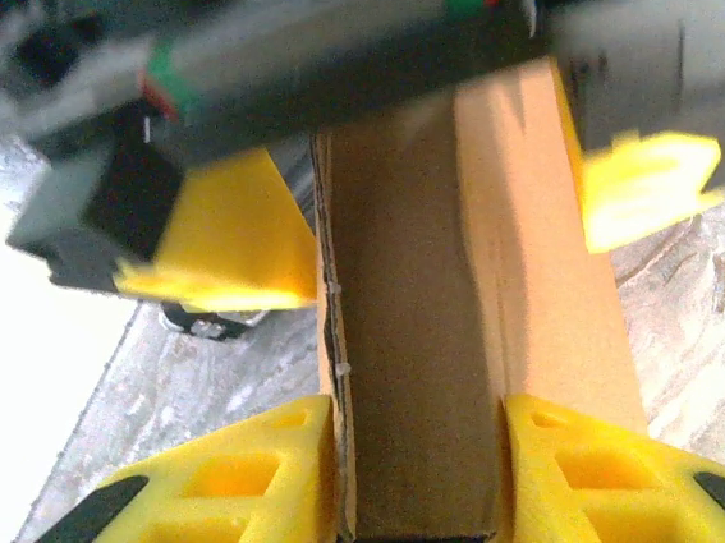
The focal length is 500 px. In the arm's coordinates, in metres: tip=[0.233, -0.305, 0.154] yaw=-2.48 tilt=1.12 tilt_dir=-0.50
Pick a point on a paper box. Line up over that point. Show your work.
Paper box: at (468, 313)
Going straight down, the gripper lands at: (417, 425)
Offset right in the image ≈ 0.014 m
Offset up in the image ≈ 0.018 m
Image right, in the arm's axes = (cos(yaw), sin(yaw)) = (cos(-2.48), sin(-2.48)) = (-0.789, -0.614)
Image up, in the arm's axes = (-sin(yaw), cos(yaw)) = (0.614, -0.789)
Move = offset right × image right + offset up × image up = 0.014 × (-0.789, -0.614) + 0.018 × (0.614, -0.789) = (0.000, -0.023) m
Goal = tip + move = (0.233, -0.305) + (0.000, -0.023) = (0.233, -0.328) m
Distance to move = √(0.000² + (-0.023)²) = 0.023 m
Lined up before the move (within 0.02 m)? 0.023 ≥ 0.02, so no
